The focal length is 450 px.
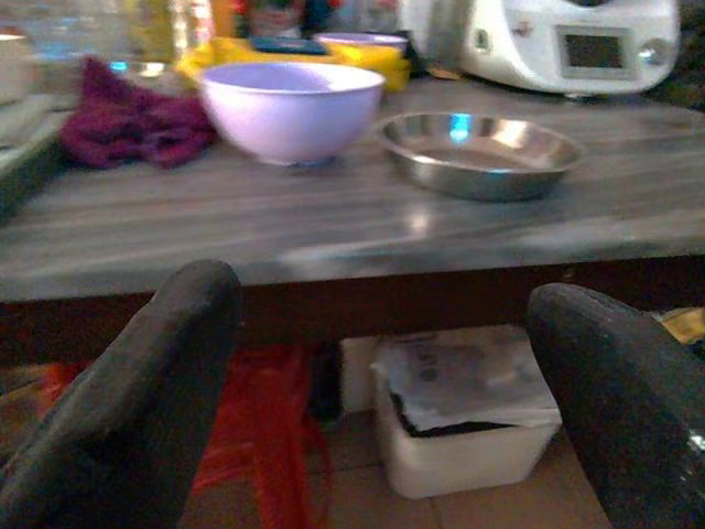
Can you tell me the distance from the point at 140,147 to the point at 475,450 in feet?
2.433

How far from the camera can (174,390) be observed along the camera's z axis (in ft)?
0.215

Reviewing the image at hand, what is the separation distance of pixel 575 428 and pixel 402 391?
2.347ft

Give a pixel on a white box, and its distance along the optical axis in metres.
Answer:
(462, 413), 0.742 metres

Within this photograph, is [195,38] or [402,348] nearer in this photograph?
[195,38]

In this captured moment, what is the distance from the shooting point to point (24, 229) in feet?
0.827

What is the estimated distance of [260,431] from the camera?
1.698ft

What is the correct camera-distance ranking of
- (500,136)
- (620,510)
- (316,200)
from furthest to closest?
(500,136) > (316,200) > (620,510)

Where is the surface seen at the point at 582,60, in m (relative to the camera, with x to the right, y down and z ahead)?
(0.316, -0.288, 0.626)

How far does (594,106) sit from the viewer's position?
61.9 cm

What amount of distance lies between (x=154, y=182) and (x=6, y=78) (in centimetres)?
21.3

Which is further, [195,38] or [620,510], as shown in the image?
[195,38]

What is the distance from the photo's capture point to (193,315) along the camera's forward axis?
0.242 feet

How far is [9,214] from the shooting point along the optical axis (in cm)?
26.3

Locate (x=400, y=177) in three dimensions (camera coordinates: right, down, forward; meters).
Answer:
(0.033, -0.066, 0.341)

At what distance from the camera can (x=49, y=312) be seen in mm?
227

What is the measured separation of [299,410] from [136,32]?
0.621 meters

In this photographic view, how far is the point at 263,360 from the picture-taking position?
0.526 metres
